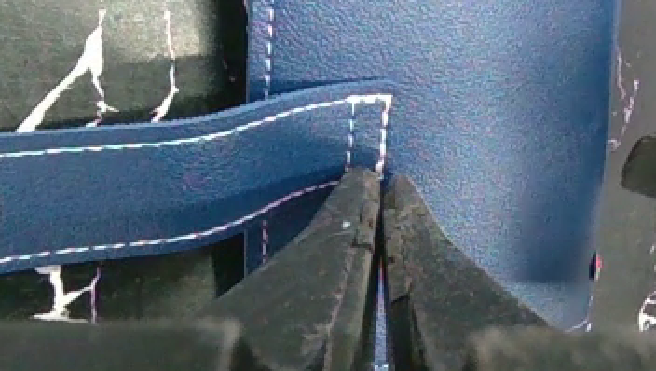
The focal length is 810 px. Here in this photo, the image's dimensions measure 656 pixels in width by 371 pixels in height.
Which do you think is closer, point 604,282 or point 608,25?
point 608,25

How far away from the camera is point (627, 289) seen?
0.236 meters

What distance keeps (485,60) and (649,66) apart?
3.40 inches

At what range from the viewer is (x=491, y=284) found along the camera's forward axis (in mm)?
92

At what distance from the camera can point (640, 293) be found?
0.240 m

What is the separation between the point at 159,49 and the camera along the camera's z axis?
135 millimetres

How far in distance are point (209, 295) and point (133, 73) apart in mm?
46

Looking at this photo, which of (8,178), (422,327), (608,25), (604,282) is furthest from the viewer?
(604,282)

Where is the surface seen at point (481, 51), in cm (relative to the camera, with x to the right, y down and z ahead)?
(2.9, -2.5, 14.6)

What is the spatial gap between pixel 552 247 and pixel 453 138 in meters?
0.038

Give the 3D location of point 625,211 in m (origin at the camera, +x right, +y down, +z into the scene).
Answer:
(0.084, 0.007, 0.223)

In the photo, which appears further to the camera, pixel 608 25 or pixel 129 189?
pixel 608 25

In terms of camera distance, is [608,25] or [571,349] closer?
[571,349]

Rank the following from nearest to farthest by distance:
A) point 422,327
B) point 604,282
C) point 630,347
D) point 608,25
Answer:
point 630,347 → point 422,327 → point 608,25 → point 604,282

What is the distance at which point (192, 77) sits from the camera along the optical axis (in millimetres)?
140

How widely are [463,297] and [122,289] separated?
77mm

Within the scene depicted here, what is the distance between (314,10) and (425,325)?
0.068 metres

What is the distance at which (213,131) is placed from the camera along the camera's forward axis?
0.130 meters

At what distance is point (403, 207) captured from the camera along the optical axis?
0.401 feet

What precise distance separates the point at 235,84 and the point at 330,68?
1.8cm

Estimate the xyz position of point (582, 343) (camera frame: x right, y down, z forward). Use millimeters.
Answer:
(11, 6, 33)

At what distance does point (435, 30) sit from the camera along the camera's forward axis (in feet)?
0.463

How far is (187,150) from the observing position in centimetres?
12.9
